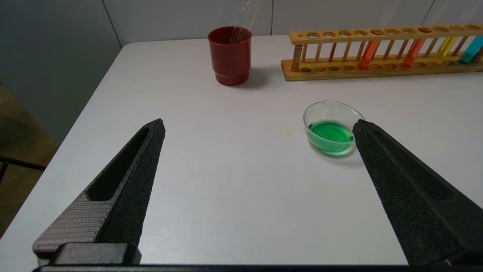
what length is the dark red cup located at (230, 54)
(in inches) Tell me briefly. Estimated 4.5 inches.
Would you mind estimating how wide the dark red cup located at (230, 54) is? (in inches) Tell me briefly. Probably around 2.9 inches.
